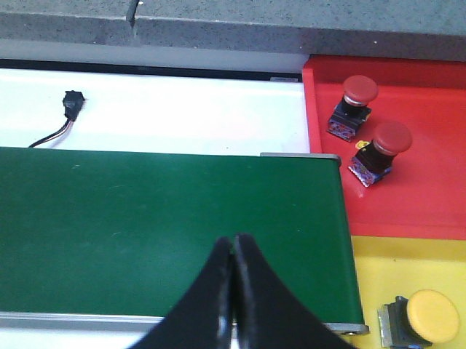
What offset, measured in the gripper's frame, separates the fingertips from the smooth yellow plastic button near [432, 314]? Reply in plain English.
Estimate: 14.4 centimetres to the right, 12.4 centimetres down and 11.3 centimetres forward.
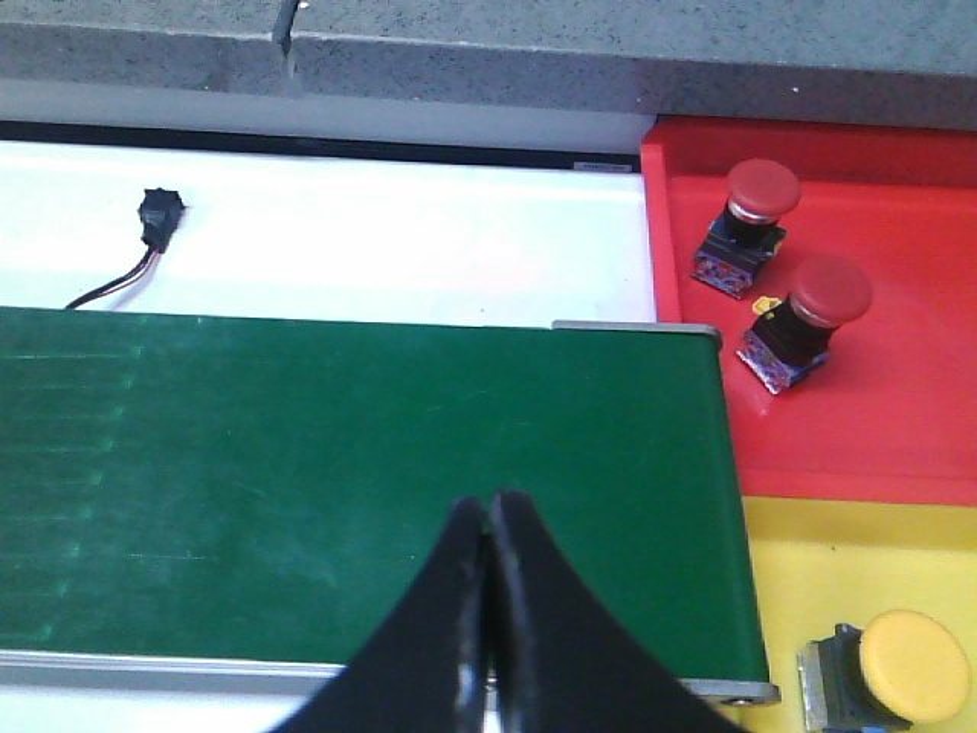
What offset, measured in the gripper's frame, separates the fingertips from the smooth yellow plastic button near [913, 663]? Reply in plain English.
Estimate: 14.7 centimetres to the right, 12.5 centimetres down and 11.3 centimetres forward.
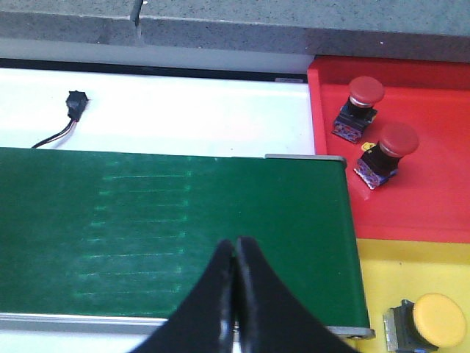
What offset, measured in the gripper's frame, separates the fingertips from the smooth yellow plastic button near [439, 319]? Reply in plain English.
Estimate: 14.7 centimetres to the right, 12.6 centimetres down and 11.3 centimetres forward.
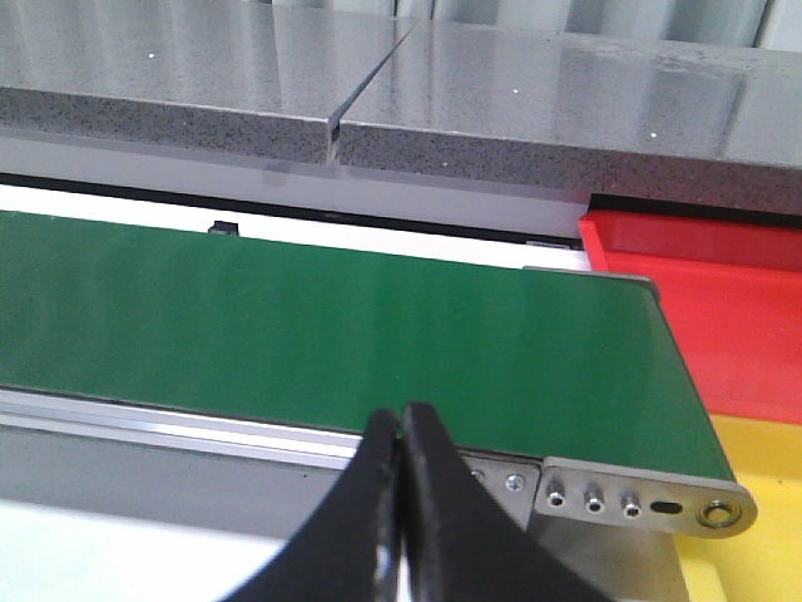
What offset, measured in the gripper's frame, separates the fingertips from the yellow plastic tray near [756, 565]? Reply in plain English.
Estimate: 16.0 centimetres to the right, 14.7 centimetres down and 12.4 centimetres forward.
